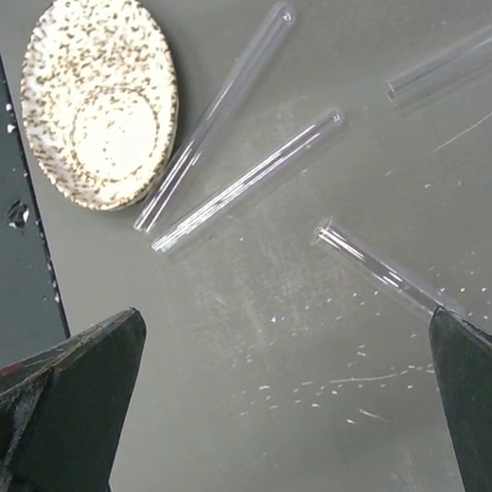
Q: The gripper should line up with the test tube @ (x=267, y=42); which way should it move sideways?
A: Left.
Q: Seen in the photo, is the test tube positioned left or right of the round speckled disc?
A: Right.
